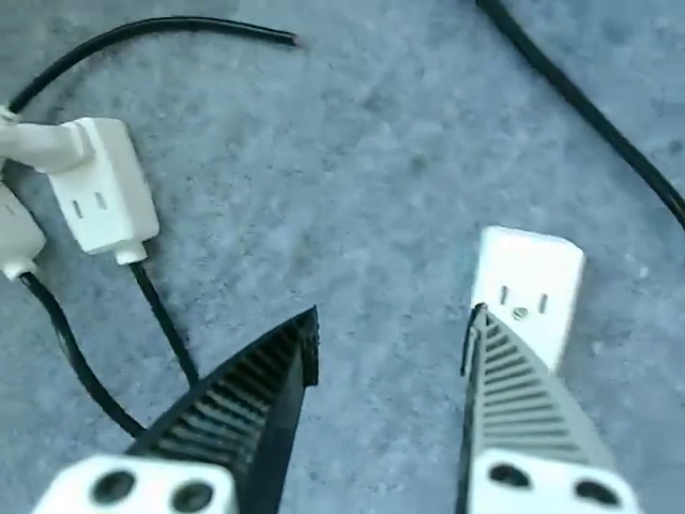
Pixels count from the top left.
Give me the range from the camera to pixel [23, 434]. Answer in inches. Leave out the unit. 9.7
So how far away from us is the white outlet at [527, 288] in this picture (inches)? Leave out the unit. 6.3
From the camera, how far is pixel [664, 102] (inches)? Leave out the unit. 5.9
